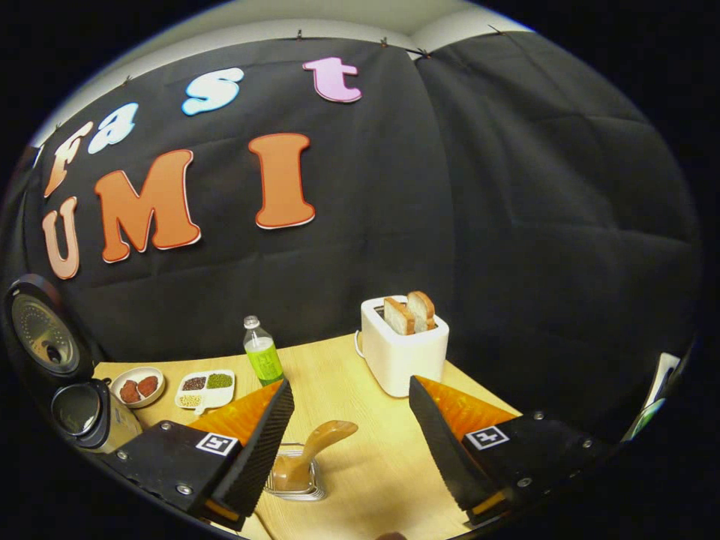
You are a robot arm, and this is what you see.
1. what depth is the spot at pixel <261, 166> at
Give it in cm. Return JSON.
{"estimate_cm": 55.7}
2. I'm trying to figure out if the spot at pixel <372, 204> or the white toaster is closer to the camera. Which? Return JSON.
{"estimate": "white toaster"}
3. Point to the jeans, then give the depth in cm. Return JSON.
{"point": null, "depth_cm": null}
